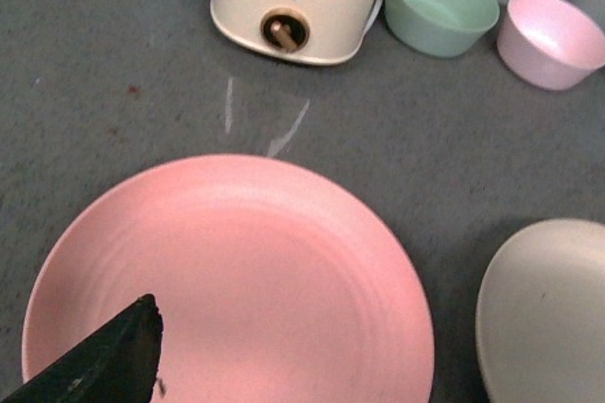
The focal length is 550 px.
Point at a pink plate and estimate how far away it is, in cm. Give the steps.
Position in the image: (299, 351)
Opposite edges: (23, 338), (432, 338)
Apparent span = 432 - 23 = 409 px
Actual span ~ 22.0 cm
Distance = focal length * actual span / apparent span = 550 * 22.0 / 409 = 29.6 cm
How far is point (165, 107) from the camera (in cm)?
41.3
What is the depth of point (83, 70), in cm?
41.2
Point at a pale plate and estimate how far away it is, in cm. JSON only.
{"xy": [555, 282], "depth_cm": 40.4}
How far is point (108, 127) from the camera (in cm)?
38.7
